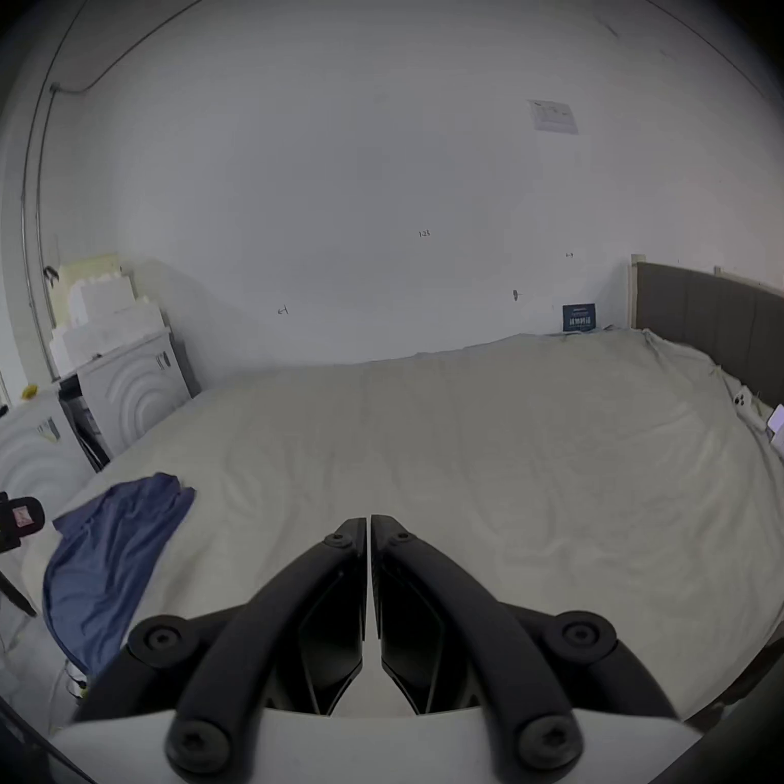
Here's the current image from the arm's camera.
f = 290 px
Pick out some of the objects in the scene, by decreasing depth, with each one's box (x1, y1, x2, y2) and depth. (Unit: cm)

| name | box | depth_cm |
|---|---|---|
| dark blue box | [562, 303, 596, 332] | 105.2 |
| white cabinet | [77, 329, 190, 458] | 90.3 |

